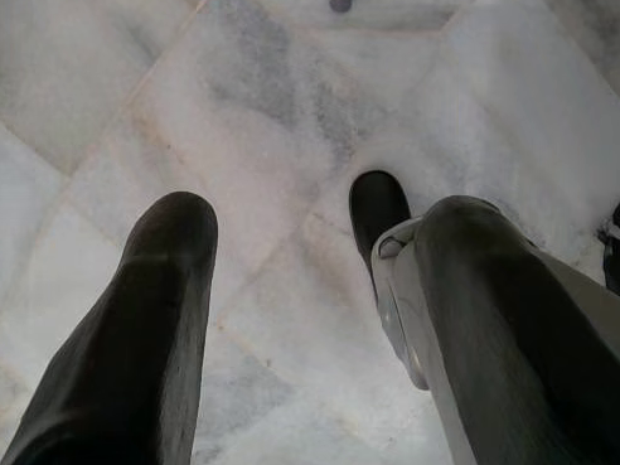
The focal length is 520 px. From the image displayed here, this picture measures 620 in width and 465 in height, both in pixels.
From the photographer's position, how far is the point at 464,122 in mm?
623

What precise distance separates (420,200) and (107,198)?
40.3cm

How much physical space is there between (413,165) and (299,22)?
0.225 m

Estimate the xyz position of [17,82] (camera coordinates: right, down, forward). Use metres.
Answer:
(-0.390, -0.199, 0.643)

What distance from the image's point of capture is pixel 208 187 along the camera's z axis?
64.8cm

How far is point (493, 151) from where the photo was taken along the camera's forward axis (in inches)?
24.66

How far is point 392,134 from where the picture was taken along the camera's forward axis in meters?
0.627

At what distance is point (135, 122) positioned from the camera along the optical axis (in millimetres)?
641

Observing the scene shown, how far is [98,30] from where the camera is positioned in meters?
0.626

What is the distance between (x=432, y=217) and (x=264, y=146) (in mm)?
549

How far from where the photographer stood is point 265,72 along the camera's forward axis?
0.623 m

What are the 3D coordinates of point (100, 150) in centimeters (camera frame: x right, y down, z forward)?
(-27.6, -10.7, 64.9)

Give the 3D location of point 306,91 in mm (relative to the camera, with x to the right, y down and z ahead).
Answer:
(-5, -175, 624)

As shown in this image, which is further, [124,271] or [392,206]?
[392,206]

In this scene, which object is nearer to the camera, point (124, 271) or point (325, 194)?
point (124, 271)

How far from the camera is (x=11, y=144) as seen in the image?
65.6cm

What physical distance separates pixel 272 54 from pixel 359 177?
18.6 centimetres

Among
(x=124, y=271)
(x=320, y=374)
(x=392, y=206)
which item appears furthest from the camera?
(x=320, y=374)

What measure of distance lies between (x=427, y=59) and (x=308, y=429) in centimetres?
49.2

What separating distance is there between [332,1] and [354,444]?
1.831 feet

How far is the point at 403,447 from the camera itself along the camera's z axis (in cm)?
67.5

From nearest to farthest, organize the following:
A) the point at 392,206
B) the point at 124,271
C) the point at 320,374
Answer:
the point at 124,271
the point at 392,206
the point at 320,374
